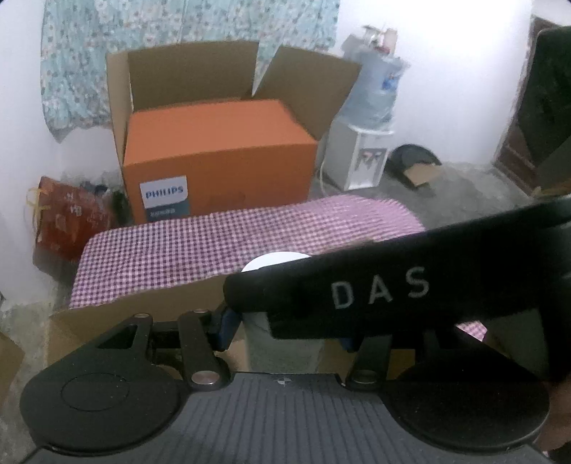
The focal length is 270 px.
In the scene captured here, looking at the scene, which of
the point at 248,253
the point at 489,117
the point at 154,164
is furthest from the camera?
the point at 489,117

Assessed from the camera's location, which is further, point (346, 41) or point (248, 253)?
point (346, 41)

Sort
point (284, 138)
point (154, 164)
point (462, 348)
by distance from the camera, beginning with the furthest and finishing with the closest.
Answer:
point (284, 138) > point (154, 164) > point (462, 348)

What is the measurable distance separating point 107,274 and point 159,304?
191 mm

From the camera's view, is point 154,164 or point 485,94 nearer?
point 154,164

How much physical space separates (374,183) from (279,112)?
3.268 ft

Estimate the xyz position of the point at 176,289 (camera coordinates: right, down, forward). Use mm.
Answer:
(-83, 44, 191)

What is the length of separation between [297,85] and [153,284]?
23.90 inches

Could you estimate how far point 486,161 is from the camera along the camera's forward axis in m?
2.19

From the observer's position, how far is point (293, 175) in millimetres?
610

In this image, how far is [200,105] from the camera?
23.49 inches

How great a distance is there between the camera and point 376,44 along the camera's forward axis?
1.01 metres

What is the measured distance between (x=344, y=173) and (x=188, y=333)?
1.37 metres

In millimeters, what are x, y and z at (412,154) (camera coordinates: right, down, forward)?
(841, -518, 1594)

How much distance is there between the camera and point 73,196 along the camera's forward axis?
0.75m

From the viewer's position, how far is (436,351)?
6.6cm

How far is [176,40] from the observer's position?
83.1 centimetres

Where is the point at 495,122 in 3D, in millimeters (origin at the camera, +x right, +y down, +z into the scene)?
(2019, -1068, 1854)

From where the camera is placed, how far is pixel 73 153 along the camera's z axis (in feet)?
3.07

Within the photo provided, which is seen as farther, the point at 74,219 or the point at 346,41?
the point at 346,41

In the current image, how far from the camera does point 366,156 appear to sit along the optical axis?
131.0 centimetres

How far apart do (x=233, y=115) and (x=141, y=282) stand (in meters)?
0.45

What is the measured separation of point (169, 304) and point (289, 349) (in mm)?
124
